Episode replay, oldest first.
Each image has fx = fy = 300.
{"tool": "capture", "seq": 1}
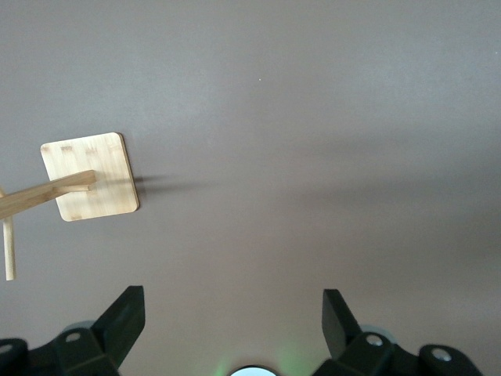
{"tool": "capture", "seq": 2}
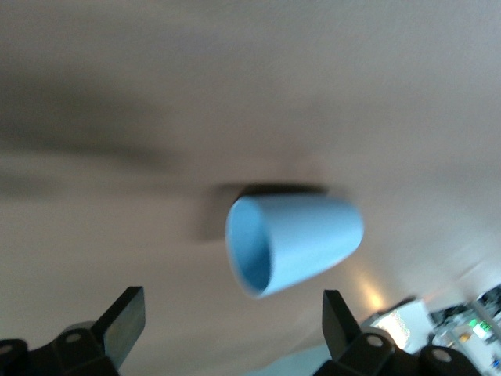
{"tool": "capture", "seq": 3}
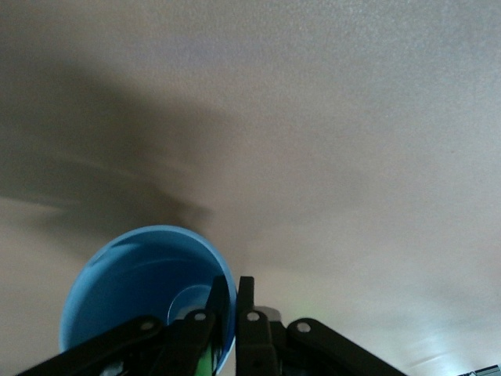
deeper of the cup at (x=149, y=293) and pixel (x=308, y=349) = cup at (x=149, y=293)
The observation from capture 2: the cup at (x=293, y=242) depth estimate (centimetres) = 21.2
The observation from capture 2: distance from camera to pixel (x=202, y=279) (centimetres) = 34.4
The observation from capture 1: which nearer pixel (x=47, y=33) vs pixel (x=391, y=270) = pixel (x=47, y=33)
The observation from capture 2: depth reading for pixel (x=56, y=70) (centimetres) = 14.5
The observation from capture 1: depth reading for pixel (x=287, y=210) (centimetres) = 62.0
